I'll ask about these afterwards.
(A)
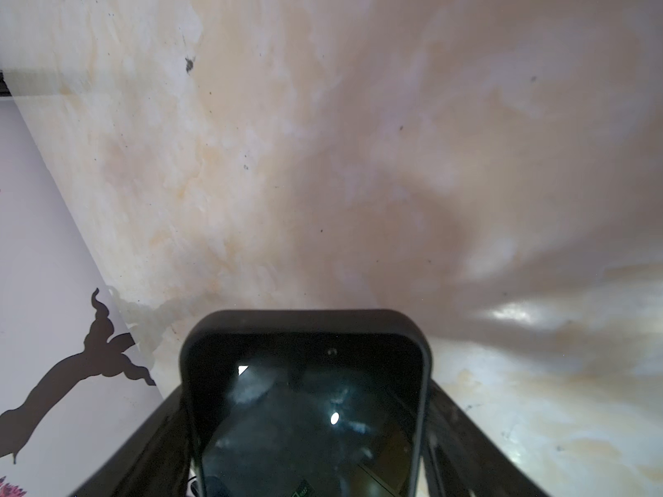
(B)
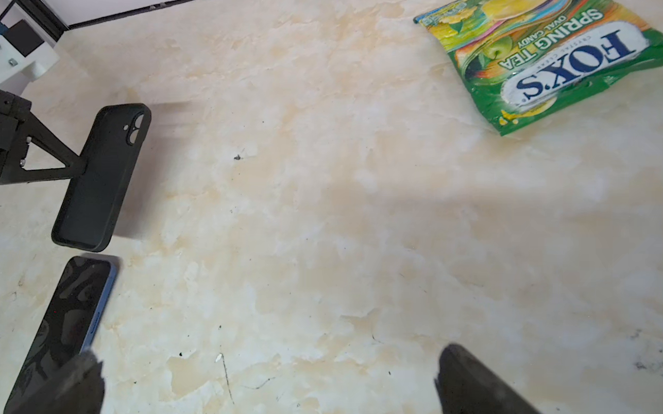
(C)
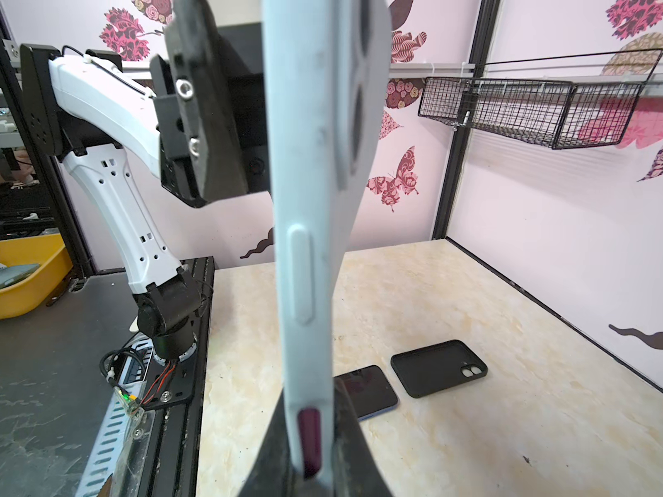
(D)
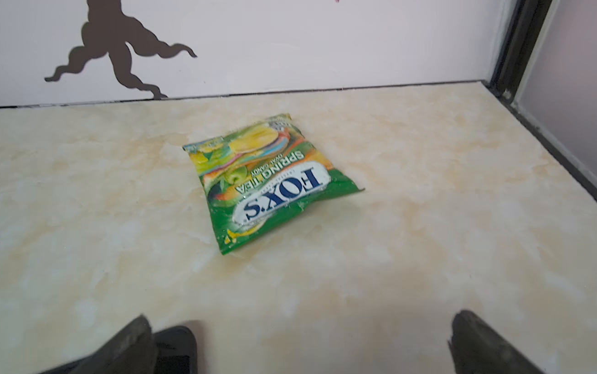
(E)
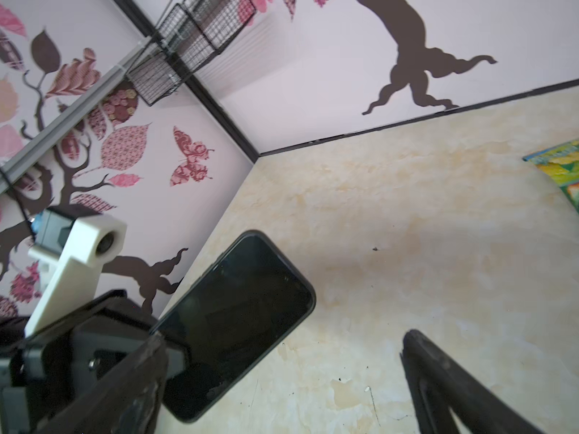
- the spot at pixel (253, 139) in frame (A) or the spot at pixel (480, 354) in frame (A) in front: spot at pixel (480, 354) in frame (A)
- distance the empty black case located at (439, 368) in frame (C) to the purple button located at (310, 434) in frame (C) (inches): 19
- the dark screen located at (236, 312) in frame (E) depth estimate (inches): 7
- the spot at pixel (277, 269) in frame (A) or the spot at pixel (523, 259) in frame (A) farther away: spot at pixel (277, 269) in frame (A)
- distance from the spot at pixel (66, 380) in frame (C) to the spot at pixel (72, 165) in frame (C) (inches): 13
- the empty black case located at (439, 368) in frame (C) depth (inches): 19
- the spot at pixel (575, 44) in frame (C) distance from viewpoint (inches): 22
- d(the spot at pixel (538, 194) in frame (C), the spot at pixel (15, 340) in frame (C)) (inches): 43
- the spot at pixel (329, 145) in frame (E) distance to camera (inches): 26
